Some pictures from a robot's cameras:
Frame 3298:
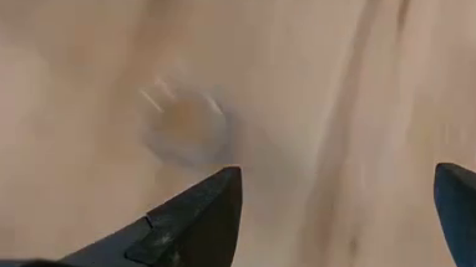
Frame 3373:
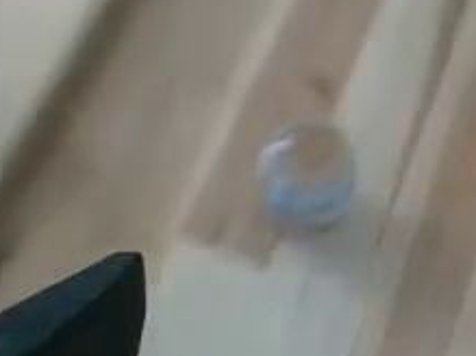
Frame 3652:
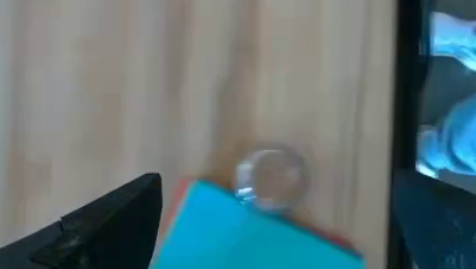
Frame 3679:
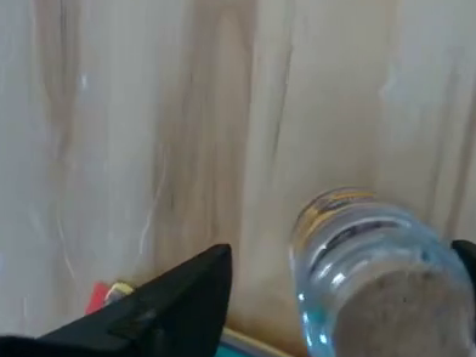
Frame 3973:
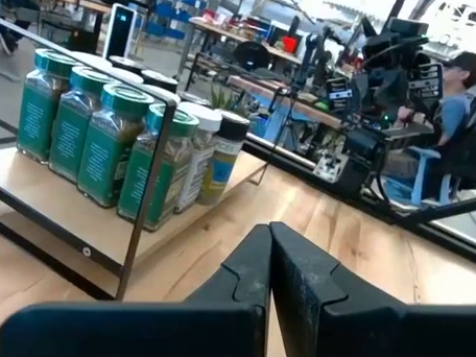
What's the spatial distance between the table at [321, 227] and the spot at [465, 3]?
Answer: roughly 3783 millimetres
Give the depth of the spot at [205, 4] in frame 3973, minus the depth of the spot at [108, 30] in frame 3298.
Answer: 3488 millimetres
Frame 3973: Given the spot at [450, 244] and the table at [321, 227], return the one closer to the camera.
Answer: the table at [321, 227]
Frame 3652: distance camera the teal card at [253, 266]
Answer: roughly 261 millimetres
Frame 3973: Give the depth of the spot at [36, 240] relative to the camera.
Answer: roughly 311 millimetres
